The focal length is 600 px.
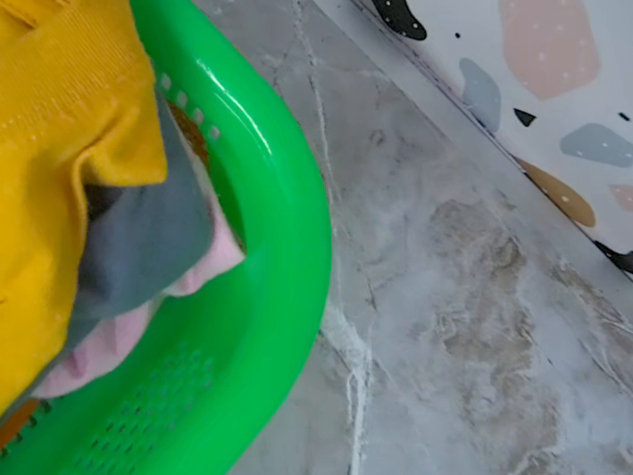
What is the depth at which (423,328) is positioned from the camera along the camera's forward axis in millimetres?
290

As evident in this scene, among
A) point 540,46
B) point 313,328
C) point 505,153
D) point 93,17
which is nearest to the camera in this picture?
point 93,17

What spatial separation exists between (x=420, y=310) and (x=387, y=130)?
0.086 metres

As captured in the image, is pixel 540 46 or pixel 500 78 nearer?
pixel 540 46

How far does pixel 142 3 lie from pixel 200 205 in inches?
2.41

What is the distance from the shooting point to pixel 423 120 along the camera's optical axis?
0.310 metres

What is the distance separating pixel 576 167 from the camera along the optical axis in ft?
1.028

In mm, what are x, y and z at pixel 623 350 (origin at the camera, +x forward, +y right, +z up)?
(314, 166, -56)

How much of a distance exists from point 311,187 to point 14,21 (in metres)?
0.092

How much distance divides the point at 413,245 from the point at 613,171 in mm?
111

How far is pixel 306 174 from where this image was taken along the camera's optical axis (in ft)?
0.618

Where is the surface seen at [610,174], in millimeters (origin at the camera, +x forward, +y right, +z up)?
(301, 155, 31)

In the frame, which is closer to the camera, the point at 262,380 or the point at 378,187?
the point at 262,380

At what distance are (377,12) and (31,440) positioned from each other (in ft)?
0.834

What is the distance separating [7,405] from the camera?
170 millimetres

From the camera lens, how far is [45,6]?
169mm

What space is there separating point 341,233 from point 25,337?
157 millimetres

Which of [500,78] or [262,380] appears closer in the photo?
[262,380]

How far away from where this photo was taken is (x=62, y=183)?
161 mm

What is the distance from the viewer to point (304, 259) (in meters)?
0.185

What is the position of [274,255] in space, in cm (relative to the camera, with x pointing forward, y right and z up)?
(19.2, -1.2, -0.5)

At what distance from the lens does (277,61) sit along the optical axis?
0.976ft

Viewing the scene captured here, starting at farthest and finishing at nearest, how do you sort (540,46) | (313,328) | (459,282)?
(459,282) > (540,46) > (313,328)
